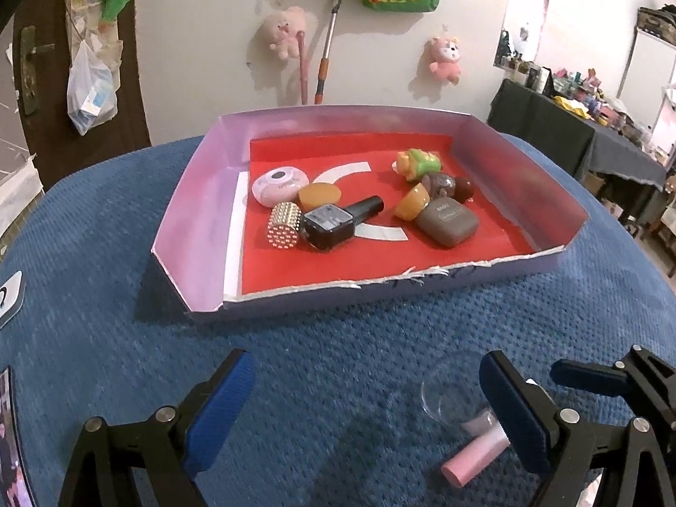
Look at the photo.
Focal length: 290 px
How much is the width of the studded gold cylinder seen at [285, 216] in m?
0.023 m wide.
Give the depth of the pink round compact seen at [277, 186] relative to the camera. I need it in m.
I'd say 0.244 m.
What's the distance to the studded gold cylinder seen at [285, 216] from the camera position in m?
Around 0.215 m.
